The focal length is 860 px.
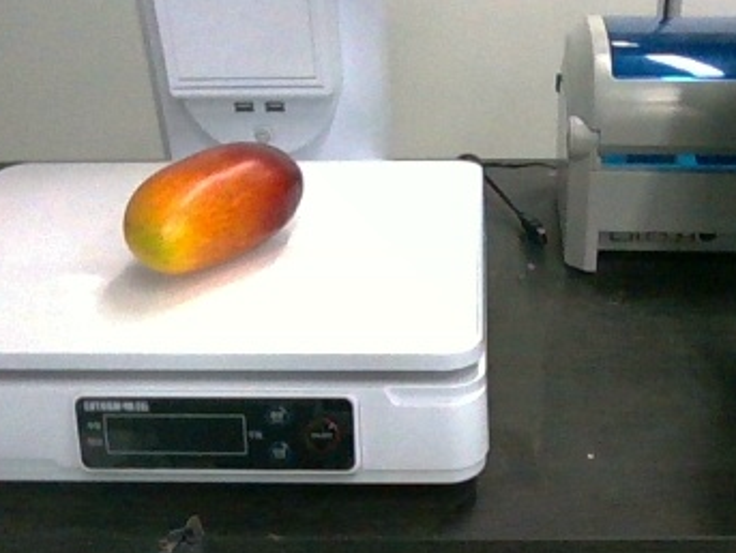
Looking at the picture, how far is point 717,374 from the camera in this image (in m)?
0.53

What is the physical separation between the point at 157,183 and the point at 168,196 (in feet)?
0.05

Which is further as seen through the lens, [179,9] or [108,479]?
[179,9]

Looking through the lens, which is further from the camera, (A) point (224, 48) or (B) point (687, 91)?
(A) point (224, 48)

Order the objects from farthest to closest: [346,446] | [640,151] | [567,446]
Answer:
[640,151] → [567,446] → [346,446]

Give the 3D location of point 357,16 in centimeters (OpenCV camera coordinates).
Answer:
(-0.6, -19.7, 68.3)

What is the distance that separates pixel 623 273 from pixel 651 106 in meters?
0.13

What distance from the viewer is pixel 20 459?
1.417 feet

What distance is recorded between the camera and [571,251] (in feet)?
2.20

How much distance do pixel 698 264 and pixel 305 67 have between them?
1.110ft

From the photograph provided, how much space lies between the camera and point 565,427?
483 millimetres

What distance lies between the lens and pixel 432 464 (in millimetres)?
410

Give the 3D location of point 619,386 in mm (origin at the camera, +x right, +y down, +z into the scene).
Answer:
(155, 68, 520)

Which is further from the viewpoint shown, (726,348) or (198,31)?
(198,31)

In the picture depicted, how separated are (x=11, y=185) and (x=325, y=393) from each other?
347 millimetres

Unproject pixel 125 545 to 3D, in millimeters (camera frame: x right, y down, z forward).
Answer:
(-116, 130, 423)

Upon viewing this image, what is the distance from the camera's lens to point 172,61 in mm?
677

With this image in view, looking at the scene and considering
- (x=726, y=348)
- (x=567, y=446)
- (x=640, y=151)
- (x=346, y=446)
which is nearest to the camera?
(x=346, y=446)

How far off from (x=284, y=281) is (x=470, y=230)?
0.12 meters

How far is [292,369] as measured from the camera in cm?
40.2

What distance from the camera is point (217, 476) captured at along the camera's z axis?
41.8 centimetres

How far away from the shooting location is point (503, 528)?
408mm
